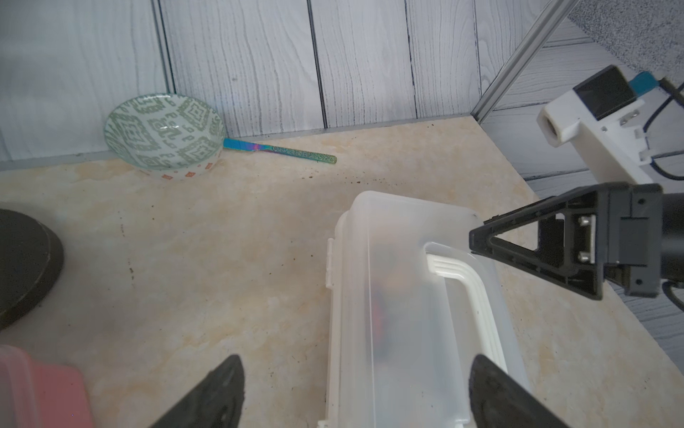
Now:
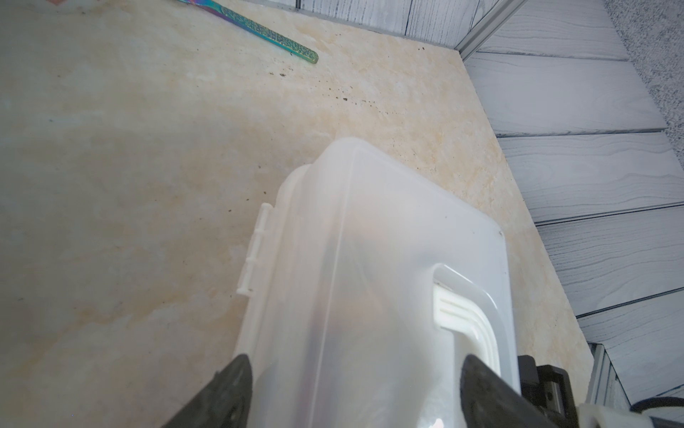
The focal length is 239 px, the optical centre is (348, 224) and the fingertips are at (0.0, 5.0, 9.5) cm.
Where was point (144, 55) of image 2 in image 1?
[229, 187]
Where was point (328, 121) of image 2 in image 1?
[344, 201]
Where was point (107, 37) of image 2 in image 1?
[212, 182]
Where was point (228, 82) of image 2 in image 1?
[274, 190]
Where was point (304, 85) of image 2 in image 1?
[326, 180]
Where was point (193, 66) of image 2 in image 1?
[254, 186]
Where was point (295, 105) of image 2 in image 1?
[319, 195]
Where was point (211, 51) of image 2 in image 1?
[266, 174]
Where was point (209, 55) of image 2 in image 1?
[264, 177]
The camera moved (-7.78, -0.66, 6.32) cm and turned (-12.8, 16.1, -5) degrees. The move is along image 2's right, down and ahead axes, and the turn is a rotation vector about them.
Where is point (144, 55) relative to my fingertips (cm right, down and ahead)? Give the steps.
In image 1: (229, 187)
Lens distortion: small, but non-square pixels can throw off triangulation
Depth by eye ≈ 18.9 cm
Right of the camera ≈ -16.1 cm
Down from the camera ≈ -12.5 cm
Offset = (right, down, depth) - fingertips = (-16.1, -12.5, 18.9) - (0.0, 5.0, 9.5) = (-16.1, -17.5, 9.4) cm
Between the fingers? no
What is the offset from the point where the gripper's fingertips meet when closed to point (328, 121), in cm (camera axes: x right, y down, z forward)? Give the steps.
In image 1: (344, 201)
Lens distortion: small
Without the rotation = (344, 201) rotated by (12.8, -16.1, 5) degrees = (277, 139)
Shift in x = 277 - 328 = -51 px
Pixels from centre = 277 - 348 = -71 px
Depth = (focal length · move right - pixels from centre · move ahead) / shift = (239 · (-7.78) - (-71) · 6.32) / (-51) = (-1859.42 - (-448.72)) / (-51) = -1410.7 / (-51) = 27.7 cm
Right of the camera ≈ -2.3 cm
Down from the camera ≈ -11.2 cm
Offset = (right, down, depth) - fingertips = (-2.3, -11.2, 27.7) - (0.0, 5.0, 9.5) = (-2.3, -16.2, 18.2) cm
Between the fingers? no
